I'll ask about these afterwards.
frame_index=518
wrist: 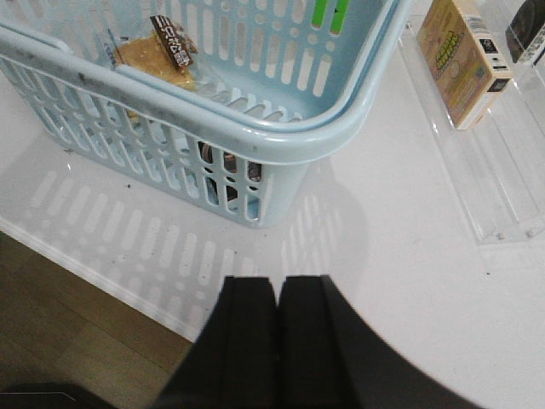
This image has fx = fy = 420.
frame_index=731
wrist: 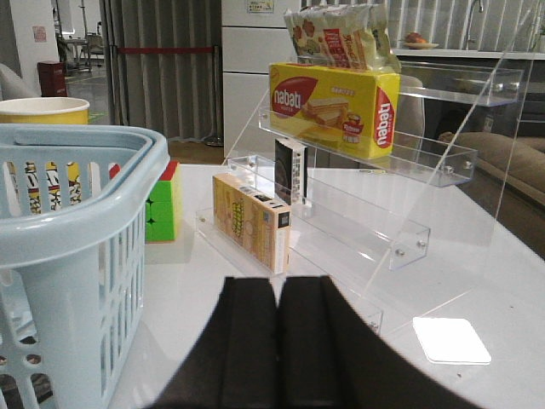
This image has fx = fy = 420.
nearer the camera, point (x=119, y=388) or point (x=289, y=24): point (x=119, y=388)
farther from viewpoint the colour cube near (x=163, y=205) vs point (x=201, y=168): point (x=201, y=168)
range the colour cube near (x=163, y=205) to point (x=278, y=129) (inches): 7.4
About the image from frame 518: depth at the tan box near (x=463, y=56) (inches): 18.0
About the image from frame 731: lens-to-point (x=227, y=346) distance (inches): 3.3
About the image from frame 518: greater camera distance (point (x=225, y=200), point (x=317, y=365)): point (x=225, y=200)
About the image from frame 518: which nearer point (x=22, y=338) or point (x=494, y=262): point (x=494, y=262)
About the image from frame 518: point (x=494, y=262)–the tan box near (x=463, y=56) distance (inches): 8.6
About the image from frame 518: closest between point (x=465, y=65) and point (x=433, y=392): point (x=433, y=392)
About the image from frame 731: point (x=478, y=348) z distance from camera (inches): 15.6
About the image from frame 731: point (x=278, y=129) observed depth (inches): 23.1
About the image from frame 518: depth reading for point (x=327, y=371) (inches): 3.1
